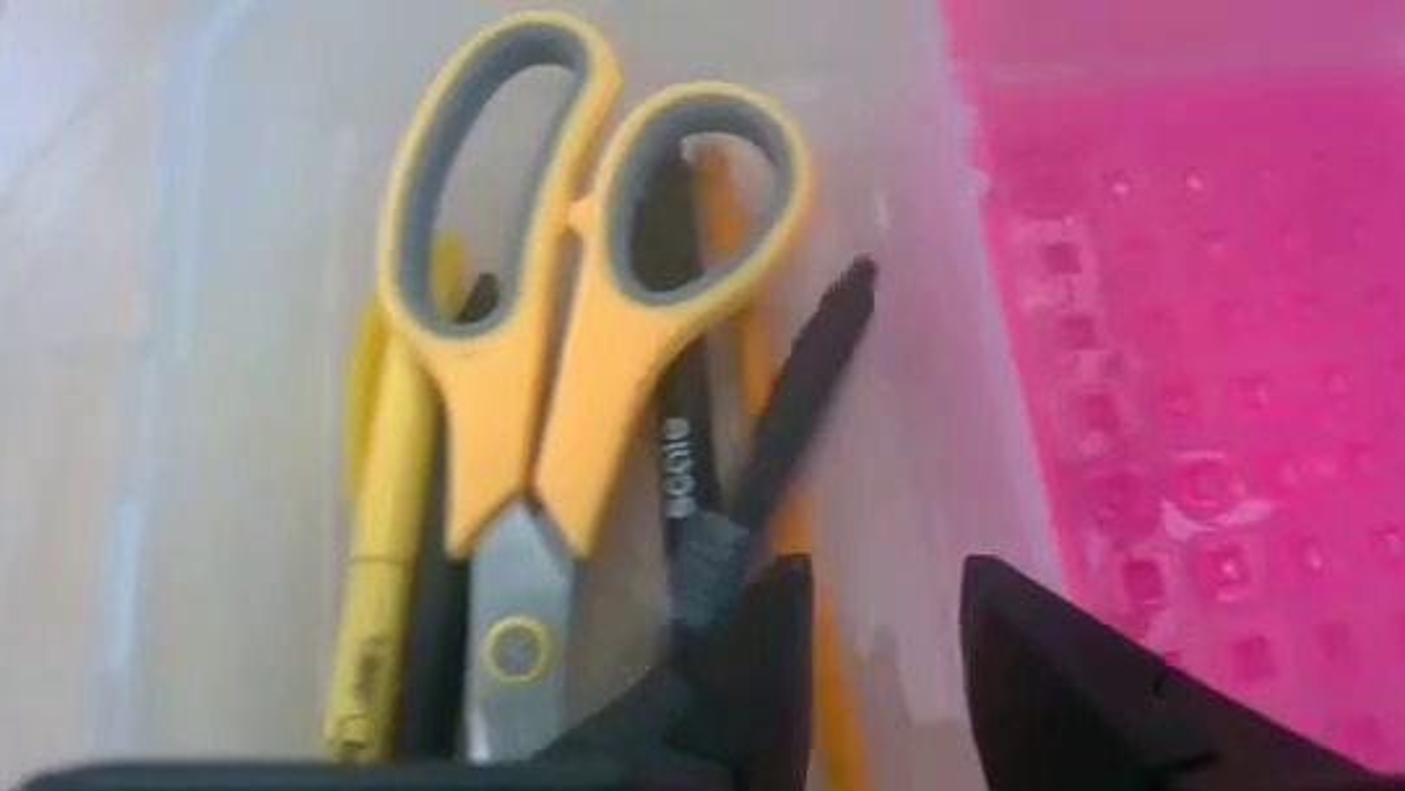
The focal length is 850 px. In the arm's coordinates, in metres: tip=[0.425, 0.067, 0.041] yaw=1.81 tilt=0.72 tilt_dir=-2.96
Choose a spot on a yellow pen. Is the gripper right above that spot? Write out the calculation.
Yellow pen: pixel (396, 563)
Where the gripper would land: (860, 652)
Offset right in the picture ≈ -0.077 m
Offset up in the picture ≈ 0.013 m
Picture right, in the arm's axes = (cos(yaw), sin(yaw)) = (cos(1.81), sin(1.81)) = (-0.237, 0.972)
Picture up, in the arm's axes = (-sin(yaw), cos(yaw)) = (-0.972, -0.237)
Move = offset right · picture right + offset up · picture up = -0.077 · (-0.237, 0.972) + 0.013 · (-0.972, -0.237) = (0.006, -0.078) m
New position = tip + move = (0.425, 0.067) + (0.006, -0.078) = (0.431, -0.011) m
Distance to move = √(0.006² + (-0.078)²) = 0.078 m
Lined up (within 0.02 m)? 0.078 ≥ 0.02, so no
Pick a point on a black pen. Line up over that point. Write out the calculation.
Black pen: pixel (771, 428)
Where the gripper would land: (860, 652)
Offset right in the picture ≈ -0.016 m
Offset up in the picture ≈ 0.038 m
Picture right, in the arm's axes = (cos(yaw), sin(yaw)) = (cos(1.81), sin(1.81)) = (-0.237, 0.972)
Picture up, in the arm's axes = (-sin(yaw), cos(yaw)) = (-0.972, -0.237)
Move = offset right · picture right + offset up · picture up = -0.016 · (-0.237, 0.972) + 0.038 · (-0.972, -0.237) = (-0.033, -0.025) m
New position = tip + move = (0.425, 0.067) + (-0.033, -0.025) = (0.392, 0.042) m
Distance to move = √((-0.033)² + (-0.025)²) = 0.041 m
Lined up to begin with (within 0.02 m)? 0.041 ≥ 0.02, so no
